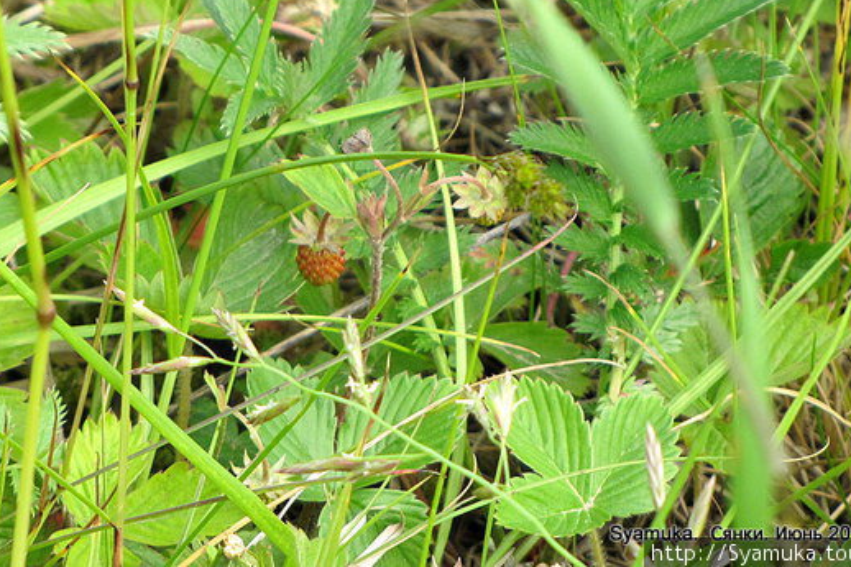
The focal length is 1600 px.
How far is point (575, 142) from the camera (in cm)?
34.6
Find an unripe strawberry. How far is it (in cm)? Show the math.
Position in the image: (317, 248)
Opposite edges: (308, 211), (329, 283)
Apparent span = √((329 - 308)² + (283 - 211)²) = 75 px
Actual span ≈ 1.7 cm
Distance from the camera = focal length · actual span / apparent span = 1600 · 1.7 / 75 = 36.3 cm
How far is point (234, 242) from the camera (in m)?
0.375
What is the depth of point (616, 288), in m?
0.348
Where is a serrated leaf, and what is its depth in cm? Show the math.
Position in the image: (690, 79)
Opposite edges: (634, 86), (781, 61)
Apparent span = √((781 - 634)² + (86 - 61)²) = 149 px
Actual span ≈ 3.1 cm
Distance from the camera = focal length · actual span / apparent span = 1600 · 3.1 / 149 = 33.3 cm
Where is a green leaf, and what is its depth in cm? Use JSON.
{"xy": [707, 17], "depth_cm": 34.0}
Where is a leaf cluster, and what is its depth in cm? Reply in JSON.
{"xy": [643, 78], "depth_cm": 34.2}
